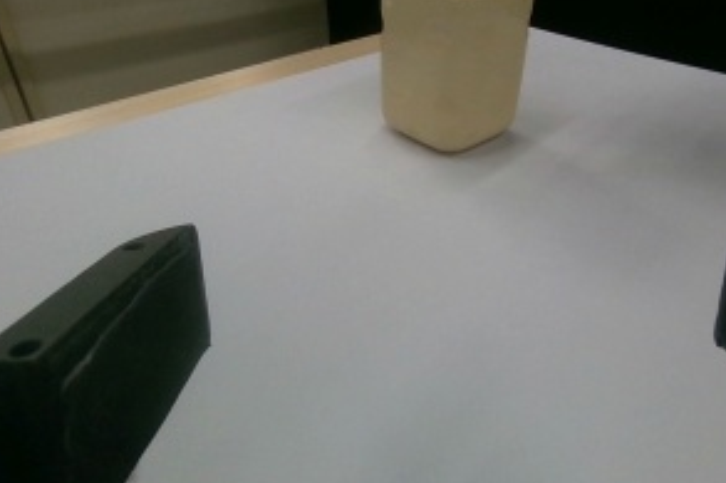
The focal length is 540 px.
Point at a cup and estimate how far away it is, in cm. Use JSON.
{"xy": [454, 33], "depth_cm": 33.1}
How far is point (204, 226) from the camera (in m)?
0.301
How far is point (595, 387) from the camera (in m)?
0.218
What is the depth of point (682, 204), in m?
0.338
